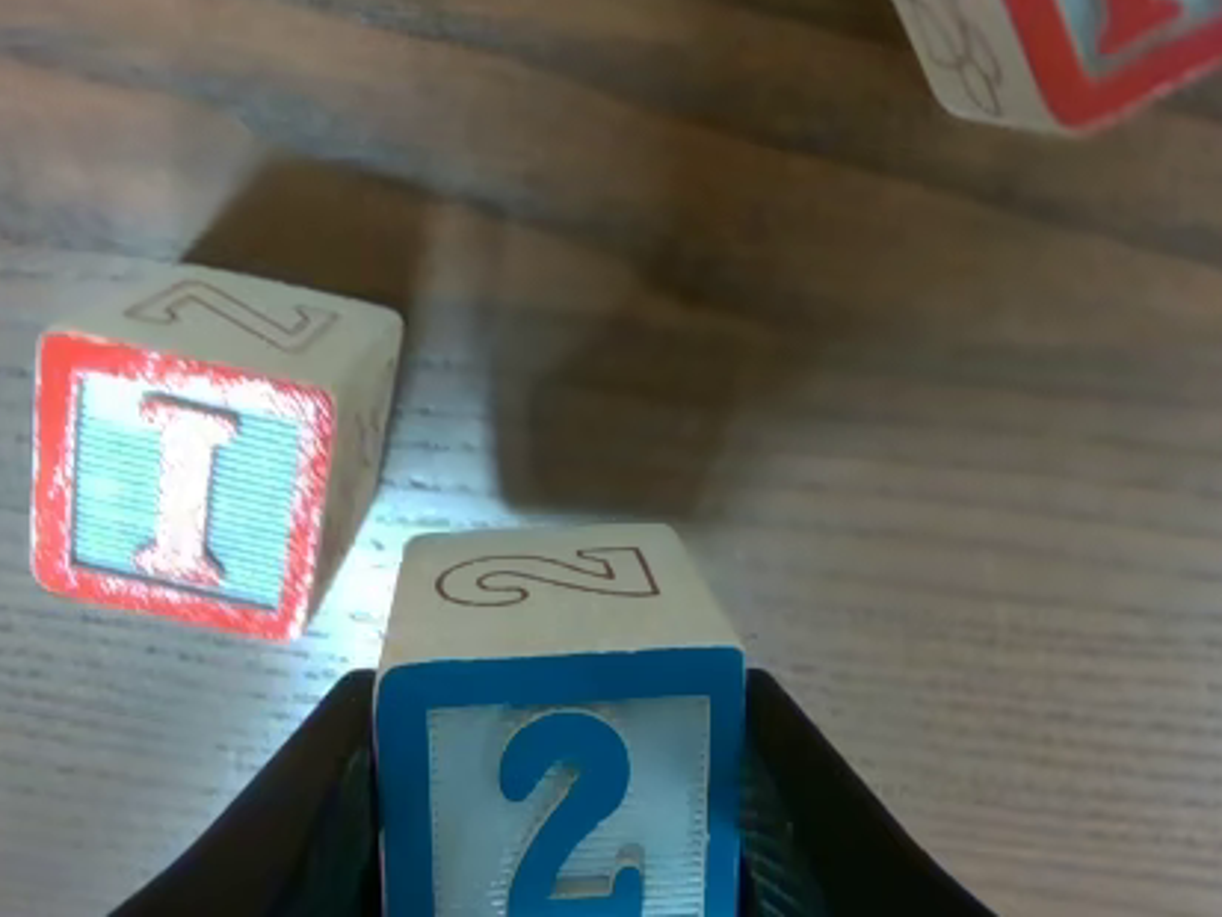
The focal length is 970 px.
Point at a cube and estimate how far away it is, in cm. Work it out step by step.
Position in the image: (560, 690)
Opposite edges: (377, 721), (741, 721)
Size in pixels = 741 - 377 = 364 px
Actual size ≈ 3.0 cm
Distance from the camera = focal length · actual size / size in pixels = 970 · 3.0 / 364 = 8.0 cm
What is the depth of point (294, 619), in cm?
10.1
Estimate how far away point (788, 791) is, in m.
0.070
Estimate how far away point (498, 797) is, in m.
0.078
